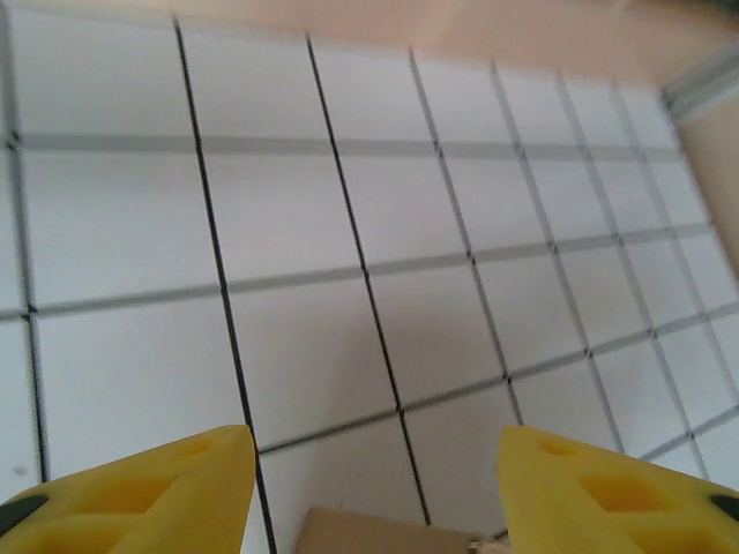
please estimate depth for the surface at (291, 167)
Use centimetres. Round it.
33
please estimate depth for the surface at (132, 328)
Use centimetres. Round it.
25
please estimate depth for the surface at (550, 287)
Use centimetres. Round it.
41
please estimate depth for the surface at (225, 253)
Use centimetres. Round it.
29
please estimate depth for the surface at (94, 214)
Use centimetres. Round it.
26
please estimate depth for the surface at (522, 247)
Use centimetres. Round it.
41
